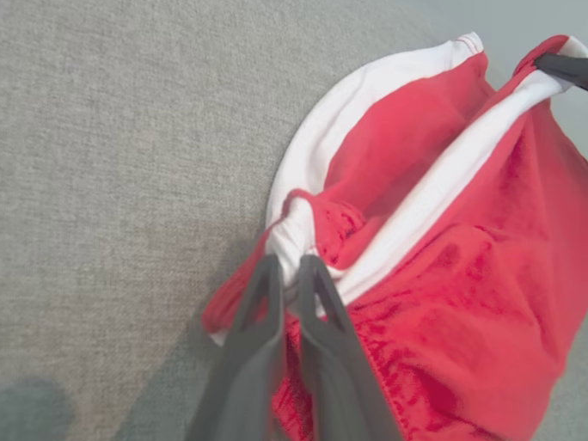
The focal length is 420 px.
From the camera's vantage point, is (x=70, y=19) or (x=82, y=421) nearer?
(x=82, y=421)

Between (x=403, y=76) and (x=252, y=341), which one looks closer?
(x=252, y=341)

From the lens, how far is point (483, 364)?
0.120m

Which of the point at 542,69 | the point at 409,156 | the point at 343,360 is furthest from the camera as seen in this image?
the point at 542,69

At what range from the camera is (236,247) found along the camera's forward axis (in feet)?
0.462

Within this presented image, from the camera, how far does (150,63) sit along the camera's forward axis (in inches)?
5.85

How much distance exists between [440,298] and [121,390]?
96mm

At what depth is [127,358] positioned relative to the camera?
112mm

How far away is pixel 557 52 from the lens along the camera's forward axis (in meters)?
0.262

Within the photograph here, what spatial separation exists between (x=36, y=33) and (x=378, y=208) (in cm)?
12.8

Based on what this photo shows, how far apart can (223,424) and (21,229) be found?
0.080m

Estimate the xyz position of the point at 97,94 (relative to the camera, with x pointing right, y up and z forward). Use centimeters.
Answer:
(-6.2, 3.9, 13.3)

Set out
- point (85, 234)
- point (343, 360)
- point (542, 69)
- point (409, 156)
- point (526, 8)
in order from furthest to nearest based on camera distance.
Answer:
point (526, 8)
point (542, 69)
point (409, 156)
point (85, 234)
point (343, 360)

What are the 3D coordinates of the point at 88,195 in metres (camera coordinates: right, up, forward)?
(-0.058, 0.007, 0.121)

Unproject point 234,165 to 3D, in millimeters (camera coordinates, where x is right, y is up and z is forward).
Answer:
(-21, 19, 152)

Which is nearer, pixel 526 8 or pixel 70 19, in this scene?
pixel 70 19

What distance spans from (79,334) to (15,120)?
62 millimetres

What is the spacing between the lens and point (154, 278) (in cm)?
12.2

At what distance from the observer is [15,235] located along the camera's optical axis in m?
0.107

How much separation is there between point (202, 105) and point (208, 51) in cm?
2.8

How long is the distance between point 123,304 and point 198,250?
0.027 meters

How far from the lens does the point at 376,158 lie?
180mm

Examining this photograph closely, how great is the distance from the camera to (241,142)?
157mm
